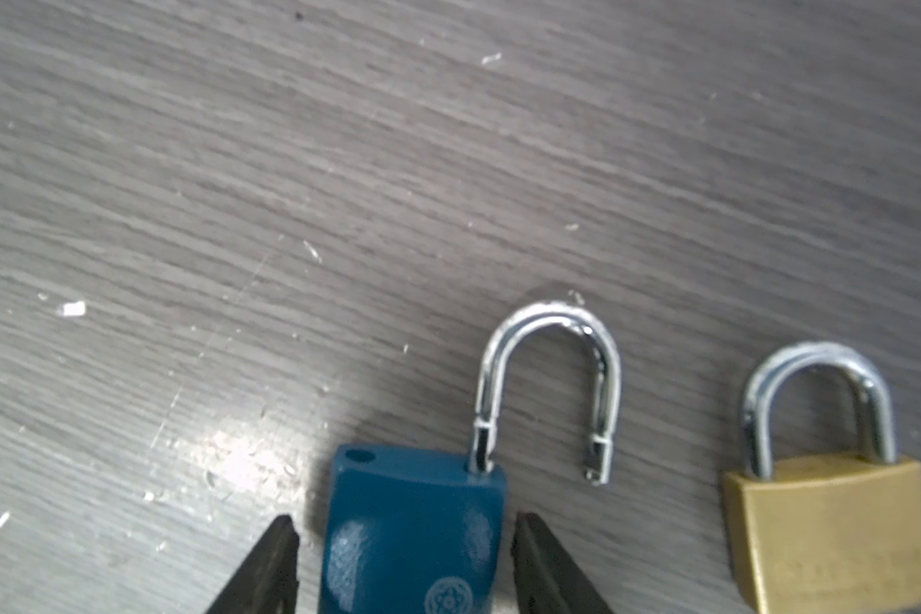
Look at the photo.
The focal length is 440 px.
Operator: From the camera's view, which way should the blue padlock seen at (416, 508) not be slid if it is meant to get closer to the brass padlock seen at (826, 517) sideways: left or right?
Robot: left
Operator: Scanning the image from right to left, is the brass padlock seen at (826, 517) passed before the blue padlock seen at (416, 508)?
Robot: yes
